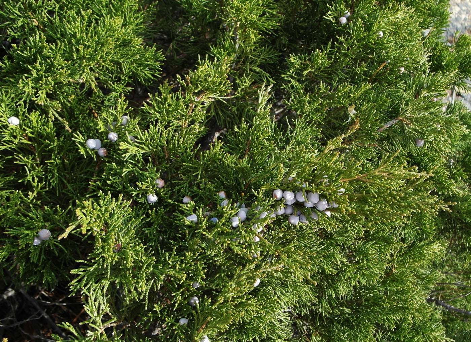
**Question:** Measure how much further back the spot at pixel 459,161 is relative to the spot at pixel 214,194.
(1) 13.3 cm
(2) 28.4 cm
(3) 6.2 cm
(4) 60.6 cm
**Answer:** (1) 13.3 cm

**Question:** Camera-to-thin dry stick at pixel 393,122 range?
(1) 76.2 cm
(2) 30.0 cm
(3) 47.8 cm
(4) 121.6 cm
**Answer:** (2) 30.0 cm

**Question:** The spot at pixel 428,102 — depth?
(1) 7.3 cm
(2) 29.9 cm
(3) 14.8 cm
**Answer:** (2) 29.9 cm

**Question:** distance from camera to the spot at pixel 69,153?
(1) 27.5 cm
(2) 52.4 cm
**Answer:** (1) 27.5 cm

**Question:** how far is it the spot at pixel 459,161 to the thin dry stick at pixel 393,122
(1) 13.9 cm
(2) 25.6 cm
(3) 7.6 cm
**Answer:** (1) 13.9 cm

**Question:** Estimate how far the spot at pixel 428,102 lies from the spot at pixel 69,153 in the physical scene.
(1) 14.1 cm
(2) 26.1 cm
(3) 7.6 cm
(4) 4.1 cm
**Answer:** (2) 26.1 cm

